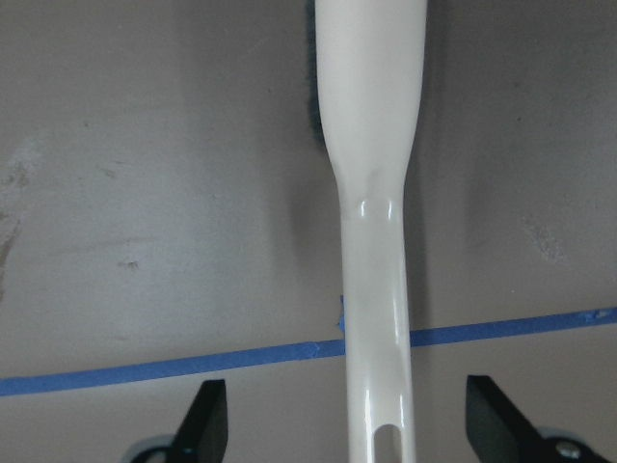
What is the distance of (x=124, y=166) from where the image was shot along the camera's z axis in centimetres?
21.7

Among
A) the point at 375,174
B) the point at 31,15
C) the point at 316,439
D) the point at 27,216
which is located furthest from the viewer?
the point at 316,439

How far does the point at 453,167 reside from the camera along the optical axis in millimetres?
230

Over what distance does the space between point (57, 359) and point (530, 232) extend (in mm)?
264

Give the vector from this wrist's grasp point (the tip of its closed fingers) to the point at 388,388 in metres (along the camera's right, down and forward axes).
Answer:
(0.017, 0.000, 0.006)

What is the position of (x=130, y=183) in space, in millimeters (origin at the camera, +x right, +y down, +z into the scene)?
(-88, -23, 219)

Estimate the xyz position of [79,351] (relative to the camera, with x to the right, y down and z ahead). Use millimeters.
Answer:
(-124, 64, 240)

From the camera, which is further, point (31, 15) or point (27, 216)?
point (27, 216)

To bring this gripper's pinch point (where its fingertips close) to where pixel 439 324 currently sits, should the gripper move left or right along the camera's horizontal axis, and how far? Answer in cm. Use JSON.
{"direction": "right", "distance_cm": 6.0}

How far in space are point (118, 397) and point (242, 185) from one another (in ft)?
0.45

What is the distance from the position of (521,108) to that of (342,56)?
0.371 ft

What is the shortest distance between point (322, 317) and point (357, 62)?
0.452 ft

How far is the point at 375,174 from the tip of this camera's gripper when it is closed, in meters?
0.08

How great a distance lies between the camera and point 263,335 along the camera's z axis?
245mm

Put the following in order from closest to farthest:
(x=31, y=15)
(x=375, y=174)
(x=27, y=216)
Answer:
(x=375, y=174) → (x=31, y=15) → (x=27, y=216)

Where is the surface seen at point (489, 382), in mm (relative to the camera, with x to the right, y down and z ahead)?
(56, 47, 141)

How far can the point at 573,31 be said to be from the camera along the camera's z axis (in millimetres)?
217

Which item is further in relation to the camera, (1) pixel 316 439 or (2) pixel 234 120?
(1) pixel 316 439

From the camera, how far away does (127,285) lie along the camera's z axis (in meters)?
0.23

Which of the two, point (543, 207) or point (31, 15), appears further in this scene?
point (543, 207)

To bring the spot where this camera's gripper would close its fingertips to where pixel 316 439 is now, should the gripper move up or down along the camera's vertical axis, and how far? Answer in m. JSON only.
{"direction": "down", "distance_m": 0.065}

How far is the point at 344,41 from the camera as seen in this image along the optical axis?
6.30 inches

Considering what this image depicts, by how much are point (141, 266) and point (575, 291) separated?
0.24m

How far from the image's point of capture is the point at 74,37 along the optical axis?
0.658 feet

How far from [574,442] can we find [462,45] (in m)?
0.18

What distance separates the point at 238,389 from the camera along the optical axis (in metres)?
0.25

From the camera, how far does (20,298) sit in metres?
0.23
